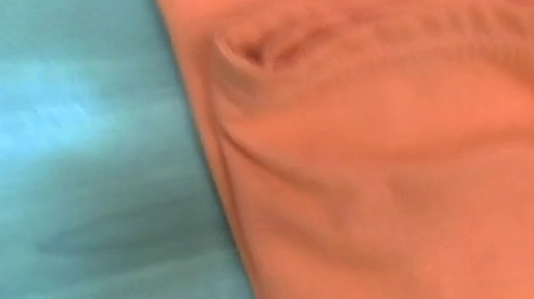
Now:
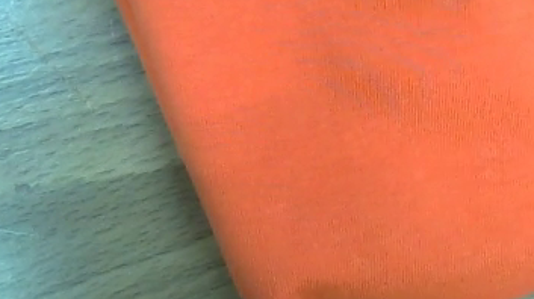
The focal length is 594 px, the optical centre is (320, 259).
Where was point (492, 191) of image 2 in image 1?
out of view
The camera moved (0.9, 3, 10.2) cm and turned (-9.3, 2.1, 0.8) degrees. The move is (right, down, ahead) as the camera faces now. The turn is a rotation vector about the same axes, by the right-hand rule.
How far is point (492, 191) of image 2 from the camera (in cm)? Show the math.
Same point in image 1: out of view, so can't triangulate
Depth by eye ≈ 14.0 cm
